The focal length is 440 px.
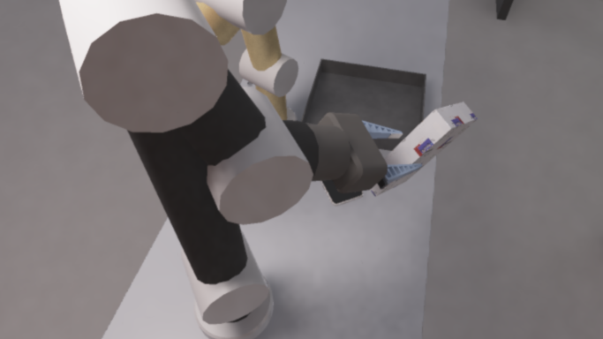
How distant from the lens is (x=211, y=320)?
669mm

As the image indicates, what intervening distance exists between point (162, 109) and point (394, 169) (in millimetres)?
358

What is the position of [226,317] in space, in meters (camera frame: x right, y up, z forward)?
(-0.116, -0.229, 0.686)

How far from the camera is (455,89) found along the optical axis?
2.594 metres

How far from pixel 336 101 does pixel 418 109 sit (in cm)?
21.7

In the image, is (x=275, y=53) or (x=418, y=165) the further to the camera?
(x=275, y=53)

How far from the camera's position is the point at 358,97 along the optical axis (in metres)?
1.171

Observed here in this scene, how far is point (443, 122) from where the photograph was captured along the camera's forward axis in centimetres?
60.2

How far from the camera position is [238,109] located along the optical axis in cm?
41.3

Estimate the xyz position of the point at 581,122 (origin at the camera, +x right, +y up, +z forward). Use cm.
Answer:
(162.2, 27.5, 240.9)

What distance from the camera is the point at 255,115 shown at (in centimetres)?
43.7

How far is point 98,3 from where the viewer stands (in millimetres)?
313

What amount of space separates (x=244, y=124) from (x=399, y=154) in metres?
0.318

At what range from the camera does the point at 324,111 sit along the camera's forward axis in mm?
1137

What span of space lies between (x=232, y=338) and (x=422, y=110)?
0.693m

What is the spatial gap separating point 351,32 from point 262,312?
3.083 feet

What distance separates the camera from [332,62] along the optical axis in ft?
3.955

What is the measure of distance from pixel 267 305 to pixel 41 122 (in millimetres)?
2179

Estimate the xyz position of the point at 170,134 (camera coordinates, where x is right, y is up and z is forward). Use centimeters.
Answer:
(-11.6, 3.1, 40.0)
